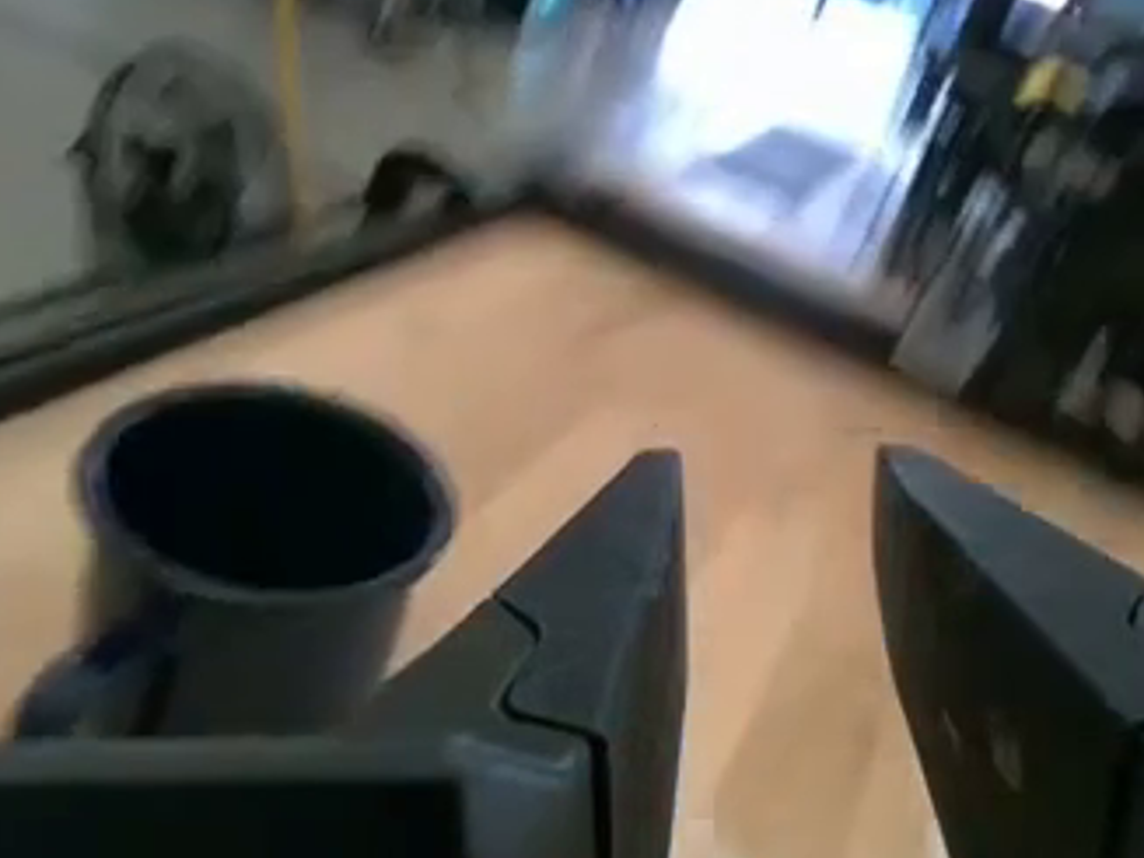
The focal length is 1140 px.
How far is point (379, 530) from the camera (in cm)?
35.3
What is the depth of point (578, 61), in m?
4.662
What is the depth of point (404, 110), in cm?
383.2
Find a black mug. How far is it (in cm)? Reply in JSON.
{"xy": [264, 502], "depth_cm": 36.4}
